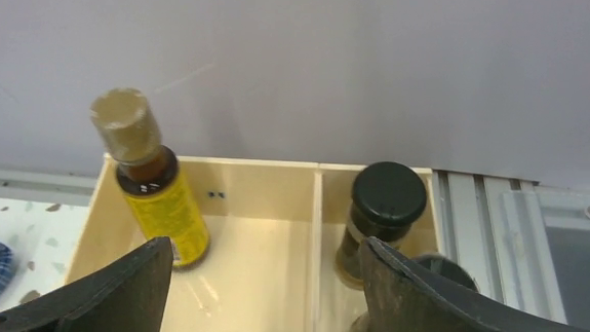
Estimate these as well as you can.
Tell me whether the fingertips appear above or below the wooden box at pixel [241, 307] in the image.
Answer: above
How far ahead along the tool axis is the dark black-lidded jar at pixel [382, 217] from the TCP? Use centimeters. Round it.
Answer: 5
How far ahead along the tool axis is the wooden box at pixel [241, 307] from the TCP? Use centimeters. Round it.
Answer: 5
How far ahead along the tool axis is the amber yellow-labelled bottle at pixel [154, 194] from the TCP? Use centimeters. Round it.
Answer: 6
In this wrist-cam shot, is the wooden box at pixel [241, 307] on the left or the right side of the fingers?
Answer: left
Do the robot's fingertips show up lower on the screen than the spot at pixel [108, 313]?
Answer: no
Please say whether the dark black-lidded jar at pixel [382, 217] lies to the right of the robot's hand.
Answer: yes
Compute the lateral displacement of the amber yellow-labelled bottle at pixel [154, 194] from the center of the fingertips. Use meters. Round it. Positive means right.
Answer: -0.06
